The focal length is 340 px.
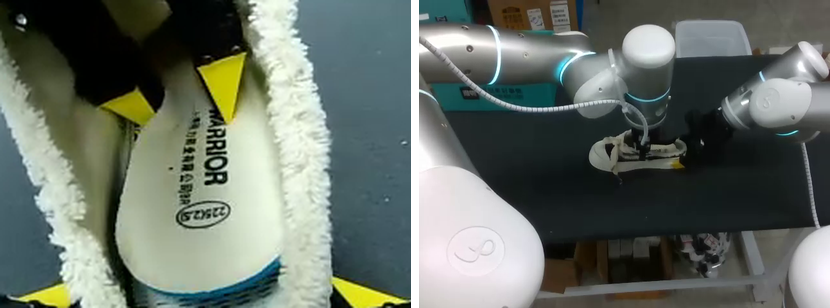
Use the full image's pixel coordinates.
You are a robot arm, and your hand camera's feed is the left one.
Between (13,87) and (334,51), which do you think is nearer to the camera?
(13,87)

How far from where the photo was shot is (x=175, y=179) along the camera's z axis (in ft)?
0.37

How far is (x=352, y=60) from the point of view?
19.5cm

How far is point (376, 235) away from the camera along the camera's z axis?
0.12 metres

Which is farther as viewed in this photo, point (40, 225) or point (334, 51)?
point (334, 51)

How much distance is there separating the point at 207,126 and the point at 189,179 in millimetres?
25

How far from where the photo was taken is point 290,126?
0.08 metres

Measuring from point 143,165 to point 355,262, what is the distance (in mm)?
86

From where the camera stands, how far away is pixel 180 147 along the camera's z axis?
0.400 feet

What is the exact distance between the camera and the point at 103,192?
0.11 m

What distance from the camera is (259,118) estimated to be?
0.390ft

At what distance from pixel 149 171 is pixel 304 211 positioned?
0.199 feet

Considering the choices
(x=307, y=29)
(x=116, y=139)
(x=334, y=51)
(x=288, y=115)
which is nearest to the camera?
(x=288, y=115)

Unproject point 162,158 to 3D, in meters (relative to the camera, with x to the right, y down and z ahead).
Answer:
(-0.015, 0.002, 0.120)

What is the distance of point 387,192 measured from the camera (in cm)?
12.7

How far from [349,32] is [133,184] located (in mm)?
194

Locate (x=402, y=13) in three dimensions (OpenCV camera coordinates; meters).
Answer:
(0.168, -0.121, 0.234)

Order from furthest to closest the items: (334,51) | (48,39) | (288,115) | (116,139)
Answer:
(334,51) > (116,139) > (48,39) > (288,115)

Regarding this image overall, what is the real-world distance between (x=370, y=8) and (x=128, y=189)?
25.4 cm

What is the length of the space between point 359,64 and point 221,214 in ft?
0.49

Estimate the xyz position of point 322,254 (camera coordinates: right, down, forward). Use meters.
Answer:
(0.026, 0.022, 0.069)

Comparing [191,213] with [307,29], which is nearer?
[191,213]

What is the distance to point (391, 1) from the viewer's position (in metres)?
0.25
